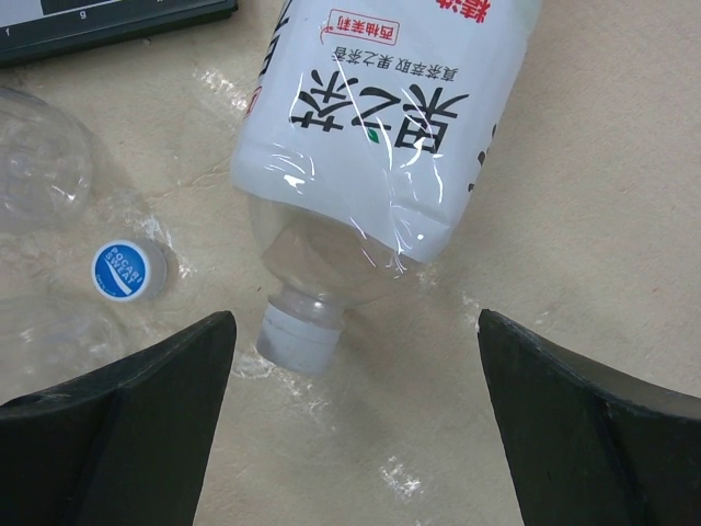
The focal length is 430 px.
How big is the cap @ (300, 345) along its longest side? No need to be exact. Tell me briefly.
Tip to tip, the cap @ (300, 345) measures about 28 mm.
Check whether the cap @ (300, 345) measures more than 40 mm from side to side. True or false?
False
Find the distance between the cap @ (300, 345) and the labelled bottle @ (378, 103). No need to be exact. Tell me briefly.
The real-world distance between the cap @ (300, 345) and the labelled bottle @ (378, 103) is approximately 87 mm.
